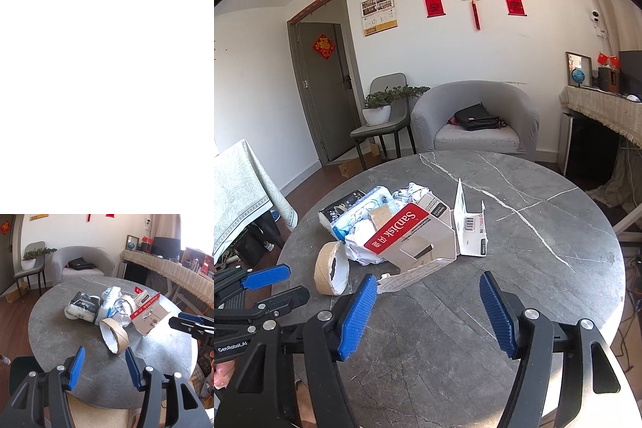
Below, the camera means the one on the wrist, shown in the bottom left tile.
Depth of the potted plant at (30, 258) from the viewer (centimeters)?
76.2 cm
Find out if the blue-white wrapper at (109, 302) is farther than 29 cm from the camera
no
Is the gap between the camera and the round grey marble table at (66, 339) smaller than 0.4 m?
yes
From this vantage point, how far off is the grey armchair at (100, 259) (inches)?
42.9 in
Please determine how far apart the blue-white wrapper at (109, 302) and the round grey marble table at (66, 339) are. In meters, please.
0.093 m
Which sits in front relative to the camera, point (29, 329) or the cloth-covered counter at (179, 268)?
point (29, 329)
